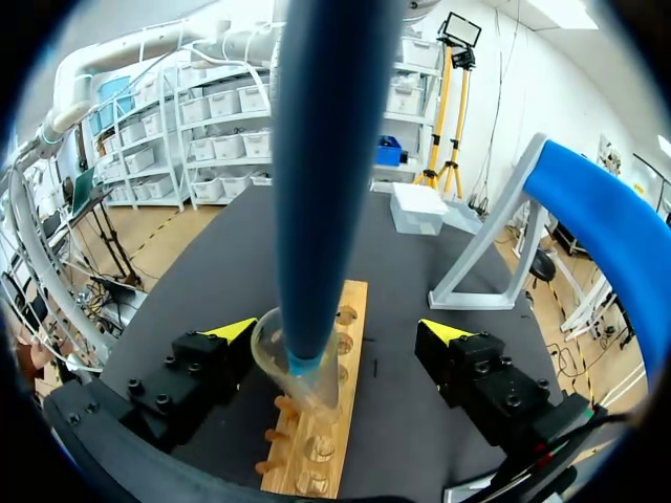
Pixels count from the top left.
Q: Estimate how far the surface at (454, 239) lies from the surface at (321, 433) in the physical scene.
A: 17.8 in
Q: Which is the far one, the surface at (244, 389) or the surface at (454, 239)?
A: the surface at (454, 239)
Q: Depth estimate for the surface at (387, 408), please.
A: 7.3 in
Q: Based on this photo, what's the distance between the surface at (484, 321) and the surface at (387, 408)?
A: 7.9 in
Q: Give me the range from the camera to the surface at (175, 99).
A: 52.3 in
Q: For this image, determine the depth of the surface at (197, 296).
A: 11.7 in
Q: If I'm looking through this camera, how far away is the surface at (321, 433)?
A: 4.2 in
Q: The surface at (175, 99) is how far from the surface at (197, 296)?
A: 89.0 in
